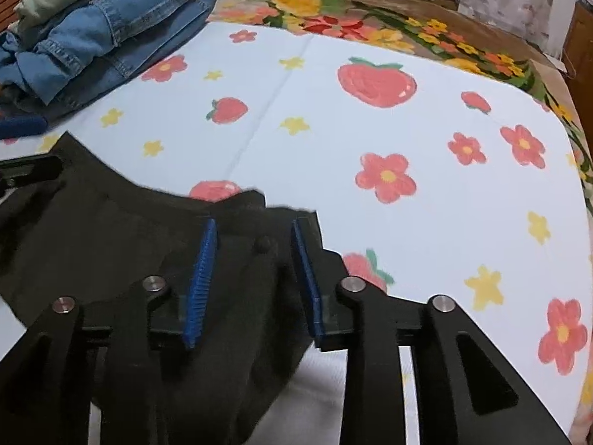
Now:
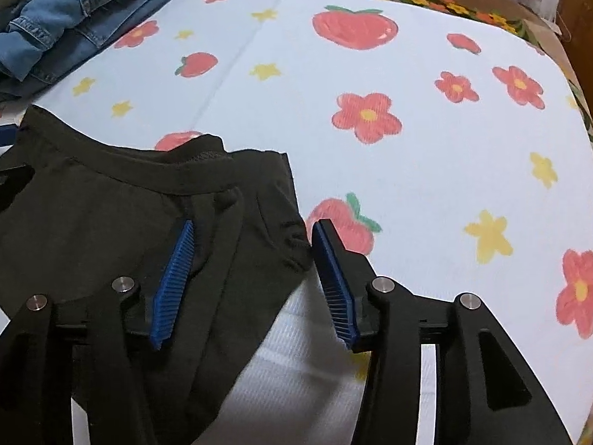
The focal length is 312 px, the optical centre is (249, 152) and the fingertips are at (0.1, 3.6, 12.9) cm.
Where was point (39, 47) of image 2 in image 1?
[67, 73]
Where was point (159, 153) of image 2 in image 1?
[195, 201]
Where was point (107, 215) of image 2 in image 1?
[144, 259]
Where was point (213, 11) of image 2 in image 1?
[241, 53]
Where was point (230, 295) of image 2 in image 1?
[261, 328]
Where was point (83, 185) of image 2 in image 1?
[117, 224]
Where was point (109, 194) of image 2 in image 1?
[145, 237]
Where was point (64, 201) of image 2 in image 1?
[97, 239]
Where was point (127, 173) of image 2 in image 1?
[163, 216]
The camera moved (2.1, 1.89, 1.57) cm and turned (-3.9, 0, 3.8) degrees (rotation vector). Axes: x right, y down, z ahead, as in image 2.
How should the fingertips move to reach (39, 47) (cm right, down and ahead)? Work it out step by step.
In image 1: (67, 73)
Lens distortion: too large to triangulate
Depth by eye ≈ 23.4 cm
Right of the camera ≈ -20.0 cm
Down from the camera ≈ -10.0 cm
From the fingertips = (right, down, depth) - fingertips = (-20.0, -10.0, 23.4) - (0.1, 3.6, 12.9) = (-20.1, -13.6, 10.5) cm
Is that point where the fingertips would close? no
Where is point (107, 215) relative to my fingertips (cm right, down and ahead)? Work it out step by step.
In image 1: (144, 259)
Lens distortion: too large to triangulate
Depth by eye ≈ 15.3 cm
Right of the camera ≈ -7.6 cm
Down from the camera ≈ 3.4 cm
From the fingertips = (right, down, depth) - fingertips = (-7.6, 3.4, 15.3) - (0.1, 3.6, 12.9) = (-7.7, -0.2, 2.4) cm
Is that point where the fingertips would close? no
